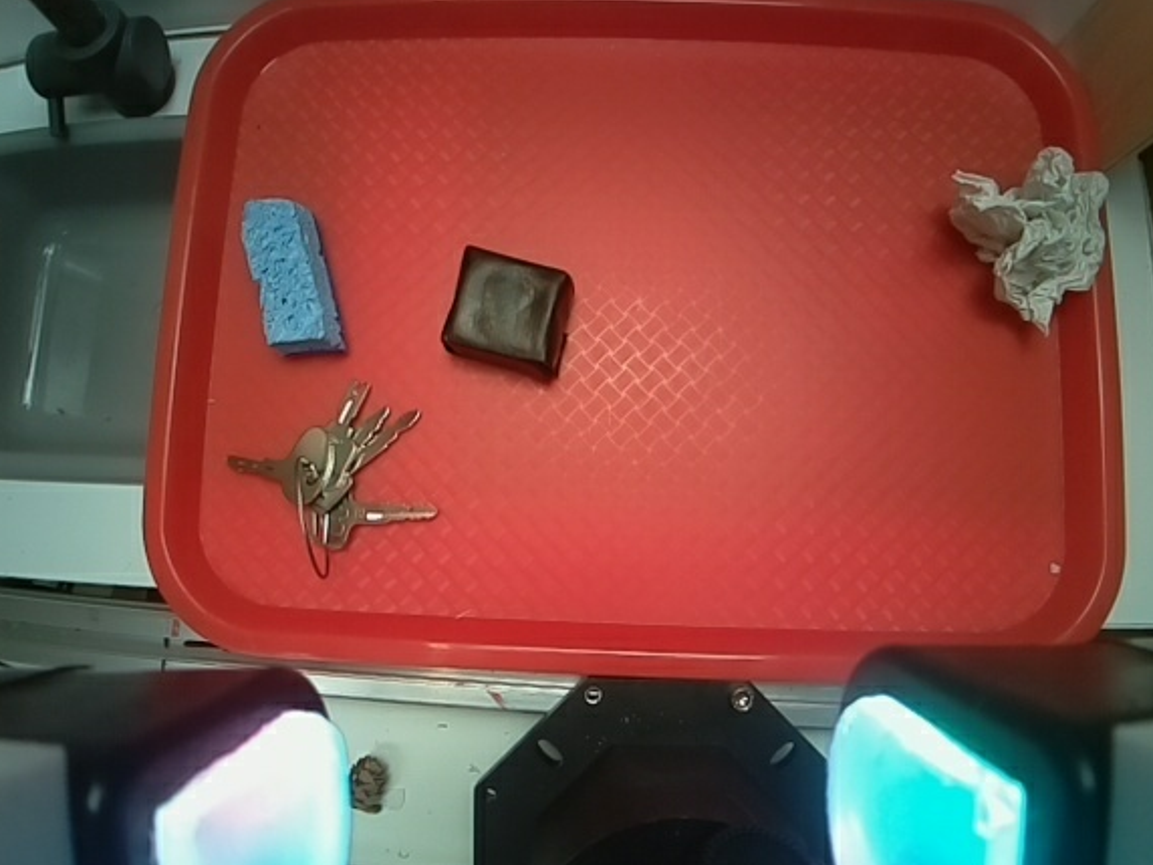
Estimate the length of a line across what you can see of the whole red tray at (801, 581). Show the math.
Real span ≈ 42.0 cm
Edges: (165, 317), (1114, 342)
Span in the image = √((1114 - 165)² + (342 - 317)²) = 949 px
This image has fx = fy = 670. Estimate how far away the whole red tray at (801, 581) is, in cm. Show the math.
Depth = focal length · real span / span in the image = 670 · 42.0 / 949 = 29.7 cm
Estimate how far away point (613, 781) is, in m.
0.237
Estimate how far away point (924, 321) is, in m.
0.291
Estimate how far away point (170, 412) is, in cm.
28.4
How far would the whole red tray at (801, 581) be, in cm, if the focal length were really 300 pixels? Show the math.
Depth = focal length · real span / span in the image = 300 · 42.0 / 949 = 13.3 cm
